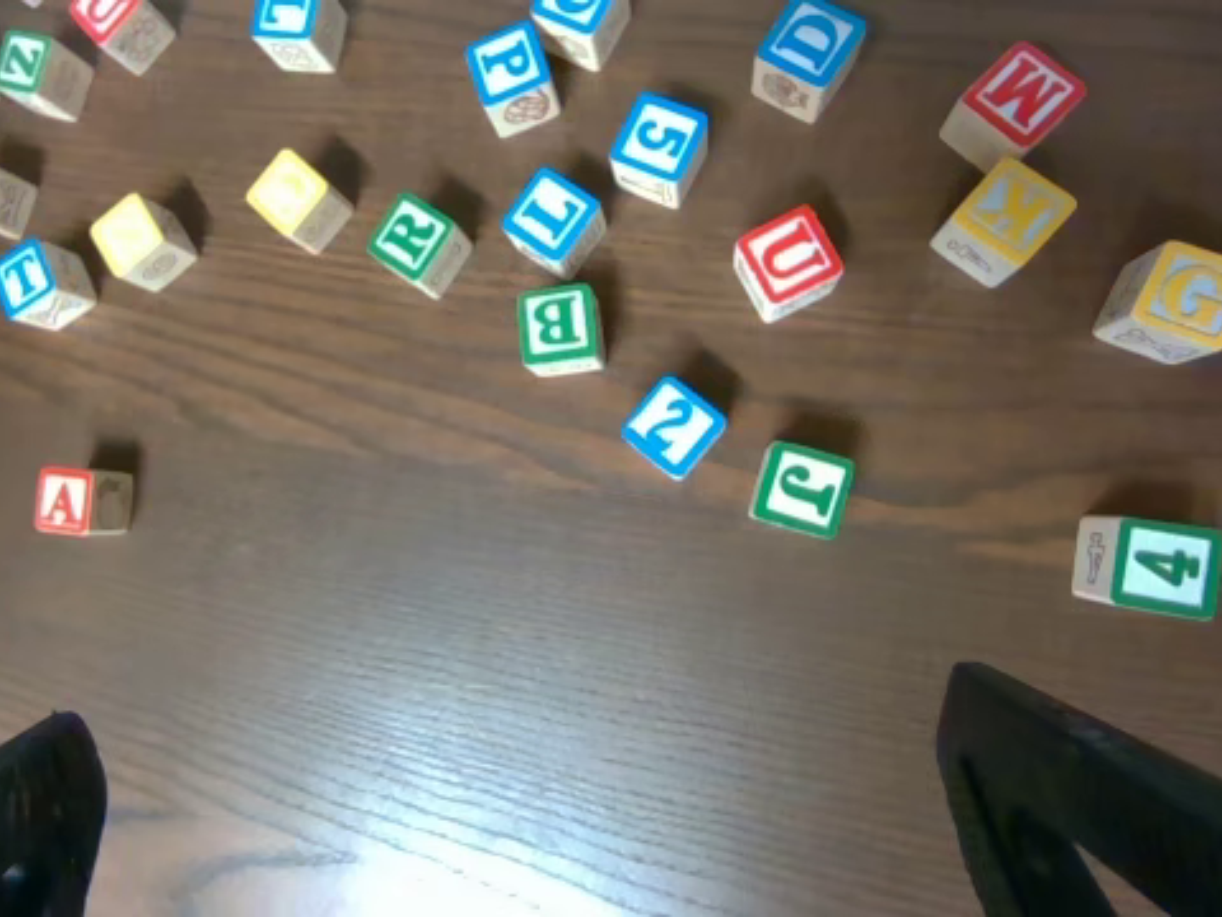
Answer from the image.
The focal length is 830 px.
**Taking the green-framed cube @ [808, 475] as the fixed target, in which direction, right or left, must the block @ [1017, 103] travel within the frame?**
left

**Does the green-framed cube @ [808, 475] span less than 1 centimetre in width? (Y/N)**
N

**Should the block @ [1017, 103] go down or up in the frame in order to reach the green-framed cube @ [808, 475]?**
down

